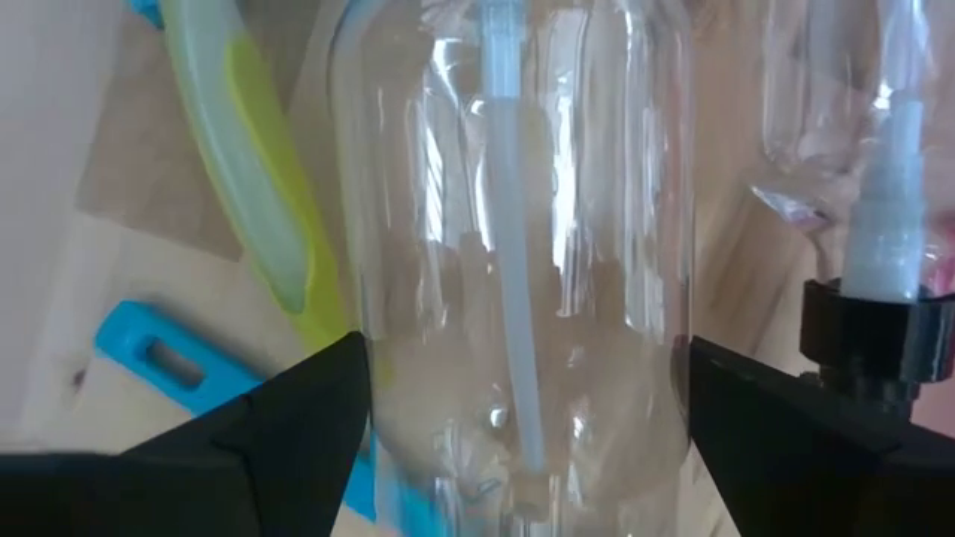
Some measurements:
What do the fingertips have to move, sideways, up/down and forward/back, to reach the black cap at (881, 336)?
Right 3.4 inches, up 0.0 inches and forward 0.2 inches
